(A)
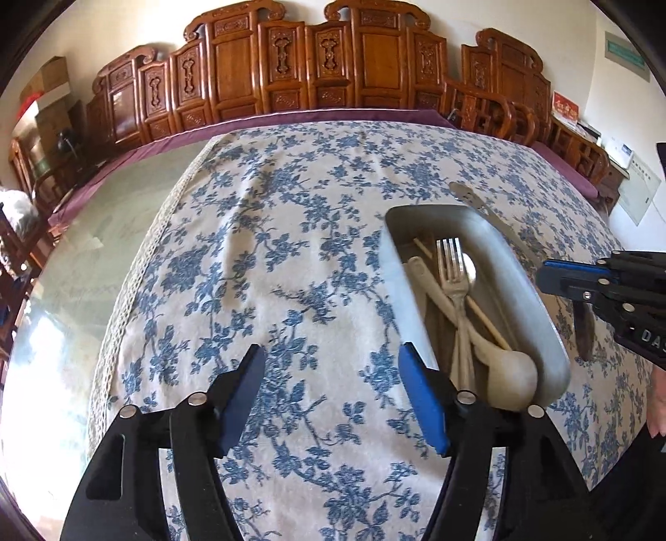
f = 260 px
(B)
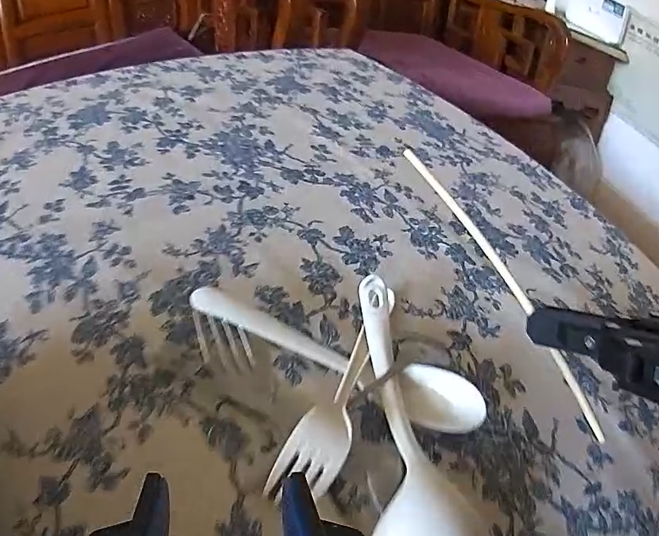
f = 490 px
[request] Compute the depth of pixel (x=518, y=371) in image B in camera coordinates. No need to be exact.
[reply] 27 cm
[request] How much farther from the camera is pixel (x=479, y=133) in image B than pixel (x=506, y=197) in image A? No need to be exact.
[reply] 20 cm
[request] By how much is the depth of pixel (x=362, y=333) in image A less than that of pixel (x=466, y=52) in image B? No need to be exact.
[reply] 119 cm
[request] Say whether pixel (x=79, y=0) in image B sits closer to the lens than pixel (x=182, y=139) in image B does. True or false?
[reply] False
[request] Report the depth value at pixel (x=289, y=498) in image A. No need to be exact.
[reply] 13 cm
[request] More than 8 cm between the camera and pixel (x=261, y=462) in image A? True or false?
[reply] True
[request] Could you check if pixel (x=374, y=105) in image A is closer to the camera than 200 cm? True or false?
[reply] True
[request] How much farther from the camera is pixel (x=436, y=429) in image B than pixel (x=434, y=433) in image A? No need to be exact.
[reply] 15 cm
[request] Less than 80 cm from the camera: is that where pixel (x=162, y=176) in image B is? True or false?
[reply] True
